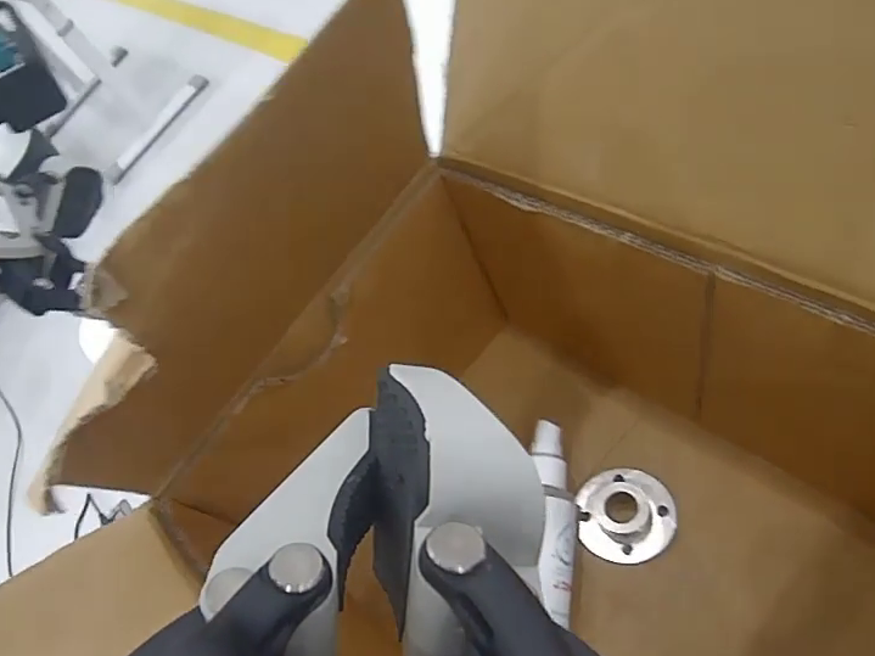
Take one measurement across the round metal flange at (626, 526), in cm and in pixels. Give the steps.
True size ≈ 5.6 cm
Edges: (622, 467), (630, 564)
Size in the image = sqrt((630 - 622)^2 + (564 - 467)^2) = 97 px
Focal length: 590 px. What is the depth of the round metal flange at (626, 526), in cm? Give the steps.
Depth = focal length * true size / size in the image = 590 * 5.6 / 97 = 34.1 cm
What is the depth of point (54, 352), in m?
1.753
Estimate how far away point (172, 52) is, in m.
2.186
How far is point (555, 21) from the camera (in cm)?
22.1
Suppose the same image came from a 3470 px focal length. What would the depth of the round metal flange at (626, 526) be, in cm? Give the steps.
Depth = focal length * true size / size in the image = 3470 * 5.6 / 97 = 200.3 cm
